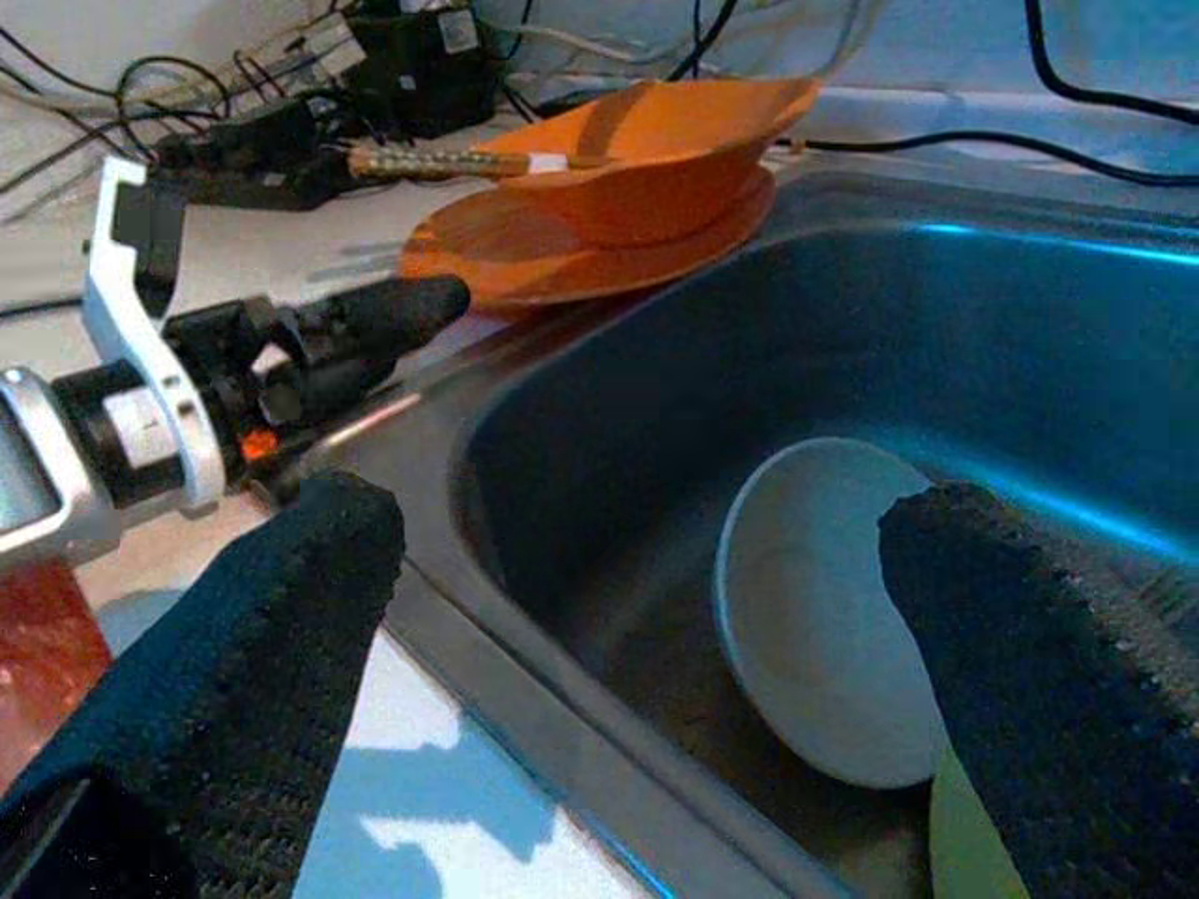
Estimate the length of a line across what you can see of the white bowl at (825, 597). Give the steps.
Real size ≈ 15.4 cm
Endpoints: (814, 441), (839, 777)
Size in the image = √((839 − 814)² + (777 − 441)²) = 337 px
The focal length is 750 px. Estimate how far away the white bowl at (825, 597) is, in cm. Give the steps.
Distance from the camera = focal length × real size ÷ size in the image = 750 × 15.4 ÷ 337 = 34.3 cm
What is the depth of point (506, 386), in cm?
33.7
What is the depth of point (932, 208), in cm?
42.3
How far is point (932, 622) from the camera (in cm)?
8.9
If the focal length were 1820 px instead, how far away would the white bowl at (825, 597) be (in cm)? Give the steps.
Distance from the camera = focal length × real size ÷ size in the image = 1820 × 15.4 ÷ 337 = 83.2 cm
